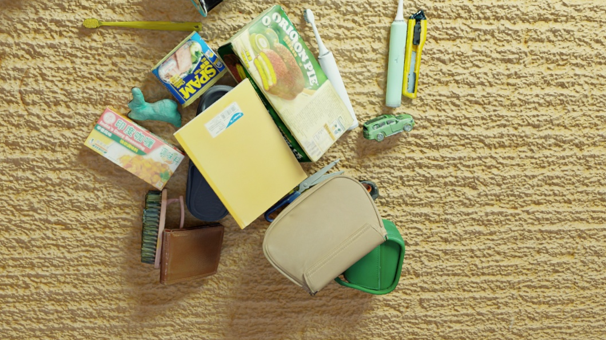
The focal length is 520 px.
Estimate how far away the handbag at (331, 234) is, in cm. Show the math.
Opposite edges: (275, 268), (370, 196)
Physical size across the line of sight ≈ 20.5 cm
Apparent size = sqrt((370 - 275)^2 + (268 - 196)^2) = 119 px
Depth = focal length * physical size / apparent size = 520 * 20.5 / 119 = 89.6 cm
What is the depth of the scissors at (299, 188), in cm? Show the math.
Opposite edges: (264, 213), (338, 162)
Physical size across the line of sight ≈ 16.1 cm
Apparent size = sqrt((338 - 264)^2 + (213 - 162)^2) = 90 px
Depth = focal length * physical size / apparent size = 520 * 16.1 / 90 = 93.0 cm
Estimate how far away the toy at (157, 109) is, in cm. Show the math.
Opposite edges: (127, 104), (180, 113)
Physical size across the line of sight ≈ 8.9 cm
Apparent size = sqrt((180 - 127)^2 + (113 - 104)^2) = 54 px
Depth = focal length * physical size / apparent size = 520 * 8.9 / 54 = 85.7 cm
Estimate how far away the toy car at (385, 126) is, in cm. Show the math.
Opposite edges: (363, 134), (412, 117)
Physical size across the line of sight ≈ 9.3 cm
Apparent size = sqrt((412 - 363)^2 + (134 - 117)^2) = 52 px
Depth = focal length * physical size / apparent size = 520 * 9.3 / 52 = 93.0 cm
